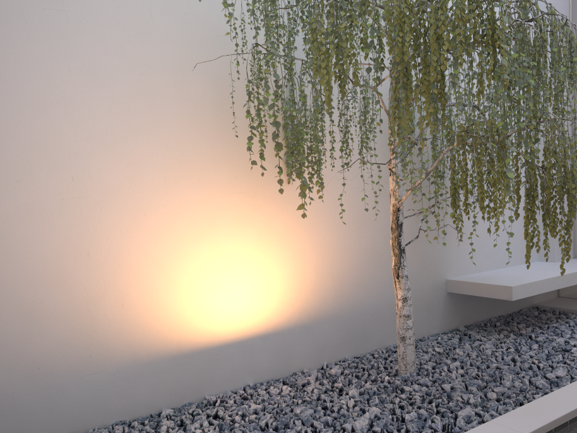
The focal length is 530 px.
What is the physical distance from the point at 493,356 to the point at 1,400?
2.57 metres

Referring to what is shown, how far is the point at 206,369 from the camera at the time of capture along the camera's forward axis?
3211 mm

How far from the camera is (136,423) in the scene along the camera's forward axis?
2.91m

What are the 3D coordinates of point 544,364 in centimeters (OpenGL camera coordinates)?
(152, -89, -289)

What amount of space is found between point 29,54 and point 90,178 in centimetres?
60

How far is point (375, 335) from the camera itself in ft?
12.2

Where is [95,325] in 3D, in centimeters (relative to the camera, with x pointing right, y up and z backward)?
(-92, -55, -299)

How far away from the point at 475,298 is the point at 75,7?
321cm

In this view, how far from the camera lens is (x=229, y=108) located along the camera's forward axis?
329 centimetres

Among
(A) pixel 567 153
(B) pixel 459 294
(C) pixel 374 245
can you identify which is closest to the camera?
(A) pixel 567 153

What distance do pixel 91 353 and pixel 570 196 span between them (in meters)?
2.48

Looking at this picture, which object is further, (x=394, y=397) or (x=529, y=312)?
(x=529, y=312)

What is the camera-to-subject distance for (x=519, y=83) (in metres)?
2.37

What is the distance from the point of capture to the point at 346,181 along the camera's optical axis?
3618mm

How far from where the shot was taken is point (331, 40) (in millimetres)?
2340

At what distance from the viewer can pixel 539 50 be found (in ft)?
8.49

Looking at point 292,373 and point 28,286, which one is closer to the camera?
point 28,286

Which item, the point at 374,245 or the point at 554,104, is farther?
the point at 374,245

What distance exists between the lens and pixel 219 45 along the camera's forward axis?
3275mm

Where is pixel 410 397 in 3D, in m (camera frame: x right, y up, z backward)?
(0.64, -0.97, -2.73)

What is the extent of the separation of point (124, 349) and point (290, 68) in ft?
5.52

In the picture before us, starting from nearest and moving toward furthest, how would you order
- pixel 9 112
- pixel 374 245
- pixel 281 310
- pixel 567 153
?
pixel 567 153 < pixel 9 112 < pixel 281 310 < pixel 374 245

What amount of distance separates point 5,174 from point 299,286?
157cm
